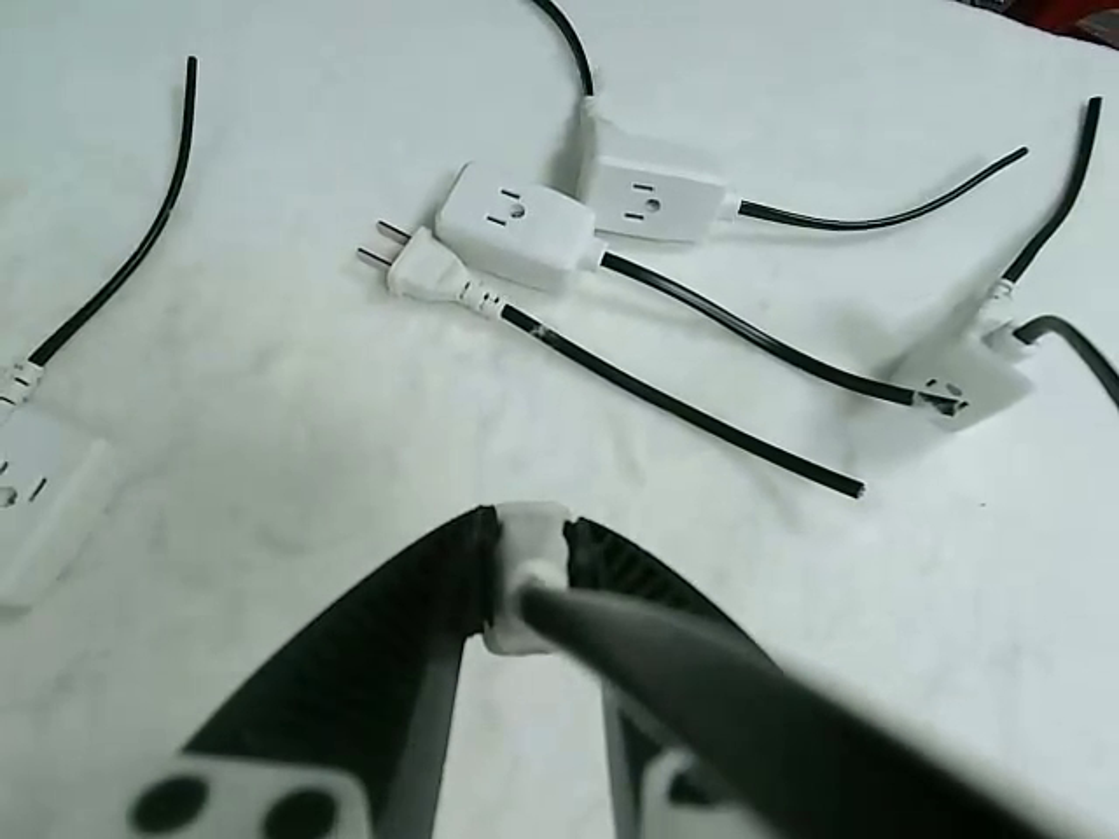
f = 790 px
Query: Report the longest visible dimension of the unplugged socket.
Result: about 5.4 cm
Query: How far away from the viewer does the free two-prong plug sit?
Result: about 26.0 cm
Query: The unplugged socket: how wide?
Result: about 3.2 cm
